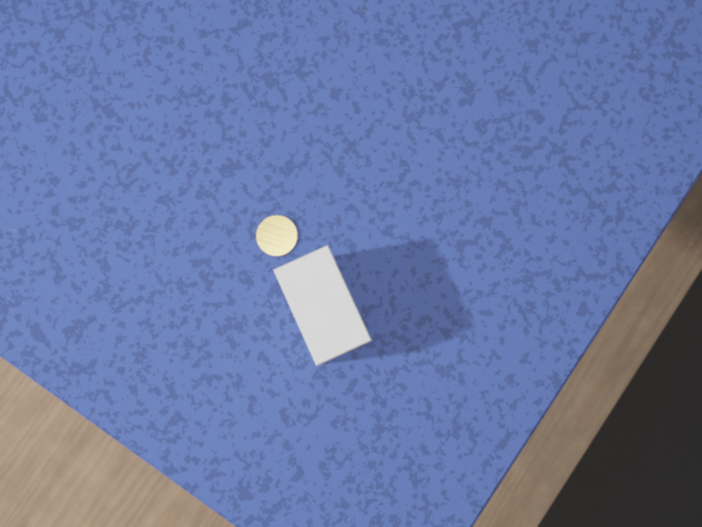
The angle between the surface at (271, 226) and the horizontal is 0°.
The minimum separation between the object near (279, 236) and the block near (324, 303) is 12 mm.
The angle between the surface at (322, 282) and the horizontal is 0°.
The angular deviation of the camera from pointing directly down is 7°.
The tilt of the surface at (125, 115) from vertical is 90°.
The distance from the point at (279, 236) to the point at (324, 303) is 71 mm.
